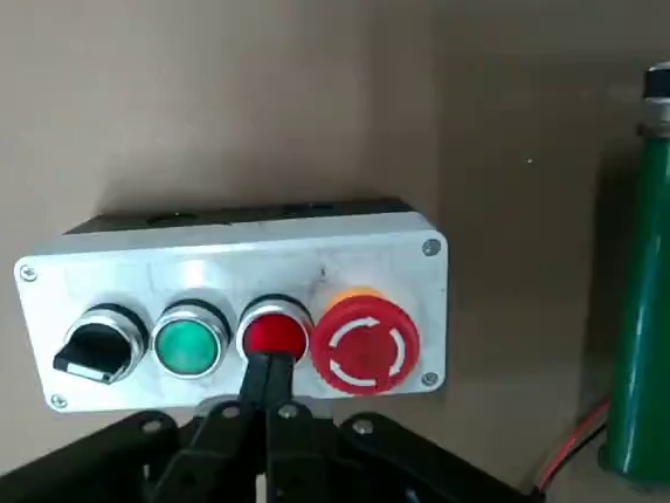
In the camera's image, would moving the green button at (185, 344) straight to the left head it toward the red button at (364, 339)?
no
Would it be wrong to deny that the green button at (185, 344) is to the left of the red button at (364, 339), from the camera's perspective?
yes
